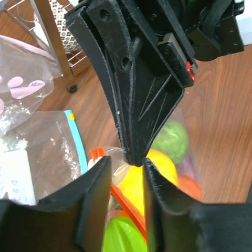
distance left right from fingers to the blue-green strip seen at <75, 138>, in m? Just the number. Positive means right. -0.116
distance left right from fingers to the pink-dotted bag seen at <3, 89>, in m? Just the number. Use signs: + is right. -0.206
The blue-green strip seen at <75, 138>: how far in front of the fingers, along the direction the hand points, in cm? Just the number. 17.9
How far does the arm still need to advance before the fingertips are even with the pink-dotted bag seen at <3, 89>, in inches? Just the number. 7.2
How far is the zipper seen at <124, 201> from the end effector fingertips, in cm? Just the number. 3.4
